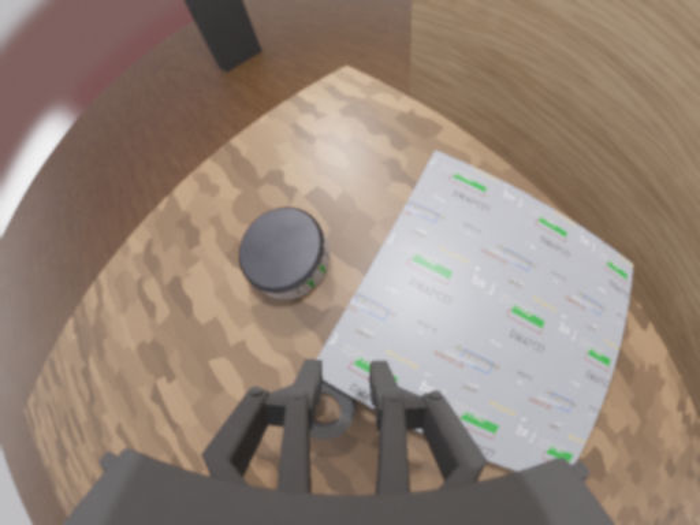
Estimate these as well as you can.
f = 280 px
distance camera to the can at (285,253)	0.240 meters
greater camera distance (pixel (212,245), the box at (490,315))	pixel (212,245)
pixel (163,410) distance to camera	0.236 meters
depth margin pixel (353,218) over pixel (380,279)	0.064 meters
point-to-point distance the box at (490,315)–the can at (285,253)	0.180 meters
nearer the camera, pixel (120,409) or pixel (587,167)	pixel (120,409)
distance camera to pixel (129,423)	0.232 meters
